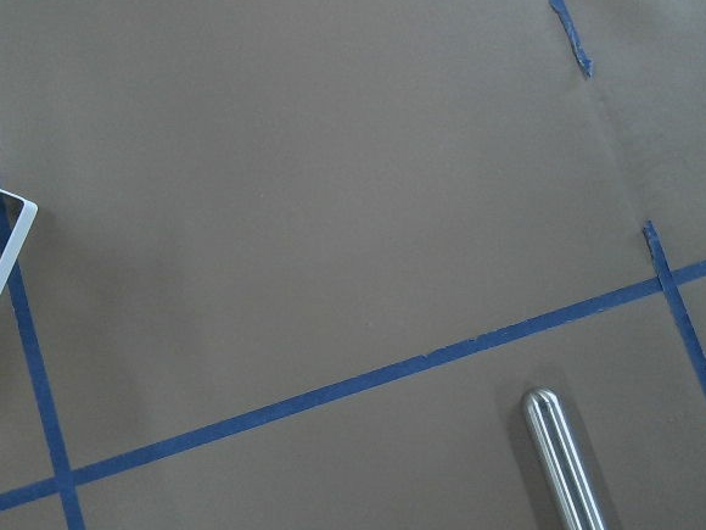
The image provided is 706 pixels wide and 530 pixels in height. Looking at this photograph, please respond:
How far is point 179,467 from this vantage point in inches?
13.75

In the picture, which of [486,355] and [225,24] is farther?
[225,24]

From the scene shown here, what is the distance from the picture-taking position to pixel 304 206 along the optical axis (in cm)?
37.2

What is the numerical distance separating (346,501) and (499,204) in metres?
0.213

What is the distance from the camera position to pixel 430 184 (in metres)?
0.376

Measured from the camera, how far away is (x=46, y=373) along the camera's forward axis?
1.165ft

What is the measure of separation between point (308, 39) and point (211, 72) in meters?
0.070

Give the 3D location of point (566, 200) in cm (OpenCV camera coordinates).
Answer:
(14.2, -4.3, 37.6)

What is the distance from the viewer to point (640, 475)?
0.354 m

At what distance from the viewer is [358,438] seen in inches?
13.92

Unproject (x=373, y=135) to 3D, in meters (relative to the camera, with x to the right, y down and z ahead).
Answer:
(0.013, -0.087, 0.379)

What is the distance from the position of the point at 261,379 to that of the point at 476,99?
0.234m

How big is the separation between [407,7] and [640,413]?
12.21 inches

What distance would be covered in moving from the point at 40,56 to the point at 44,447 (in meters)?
0.258

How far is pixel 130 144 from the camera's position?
375 millimetres

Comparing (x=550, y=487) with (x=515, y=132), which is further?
(x=515, y=132)

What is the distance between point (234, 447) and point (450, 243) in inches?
7.42

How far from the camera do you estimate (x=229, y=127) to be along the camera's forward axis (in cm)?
37.8

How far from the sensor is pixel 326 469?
35.1 centimetres

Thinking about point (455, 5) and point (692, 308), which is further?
point (455, 5)

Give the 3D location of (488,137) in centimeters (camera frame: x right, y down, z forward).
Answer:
(9.1, -8.6, 38.1)
